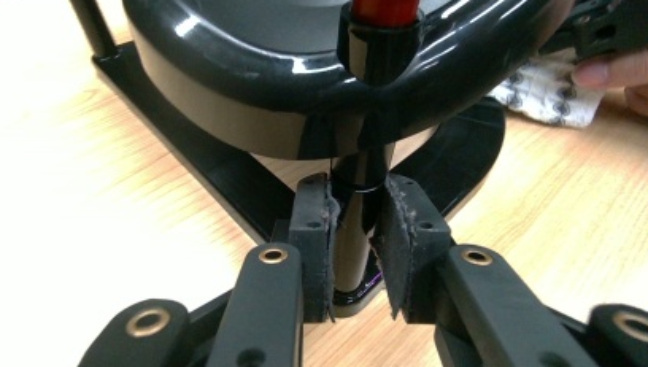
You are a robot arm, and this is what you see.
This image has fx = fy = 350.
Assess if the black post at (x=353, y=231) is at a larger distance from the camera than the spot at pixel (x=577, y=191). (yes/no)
No

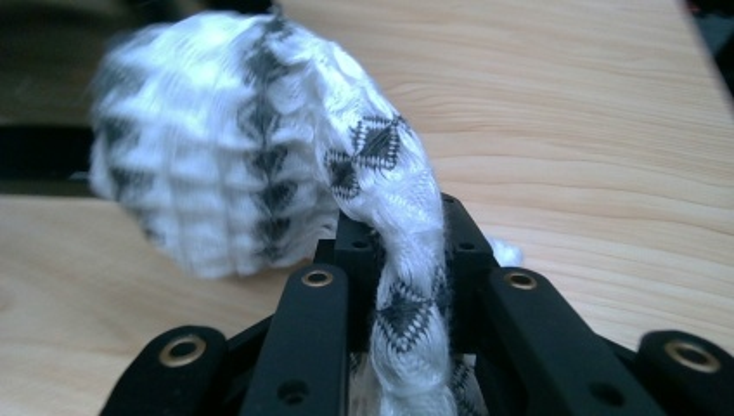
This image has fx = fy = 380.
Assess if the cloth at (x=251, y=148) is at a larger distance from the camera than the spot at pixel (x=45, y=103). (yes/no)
No

